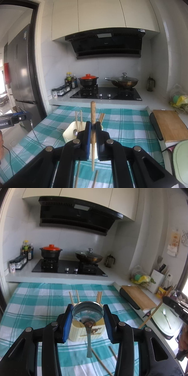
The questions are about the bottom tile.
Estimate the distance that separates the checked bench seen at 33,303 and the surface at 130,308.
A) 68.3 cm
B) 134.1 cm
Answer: A
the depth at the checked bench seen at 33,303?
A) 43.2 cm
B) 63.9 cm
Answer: A
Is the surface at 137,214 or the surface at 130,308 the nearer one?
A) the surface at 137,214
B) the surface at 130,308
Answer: B
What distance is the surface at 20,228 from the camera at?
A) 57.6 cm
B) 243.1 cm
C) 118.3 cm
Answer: A
